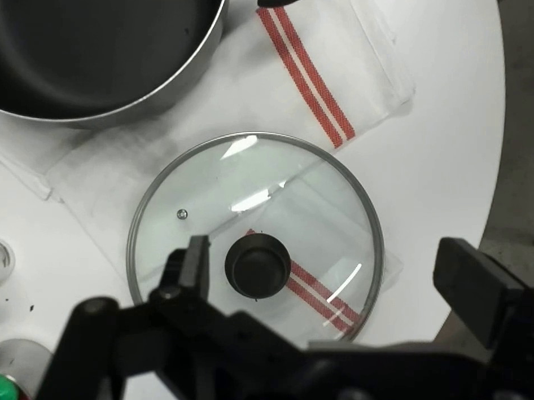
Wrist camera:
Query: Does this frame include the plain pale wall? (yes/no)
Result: no
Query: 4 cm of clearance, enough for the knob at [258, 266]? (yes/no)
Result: no
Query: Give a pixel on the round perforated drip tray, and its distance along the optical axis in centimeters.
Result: I'd need a view that shows the round perforated drip tray, and this one doesn't.
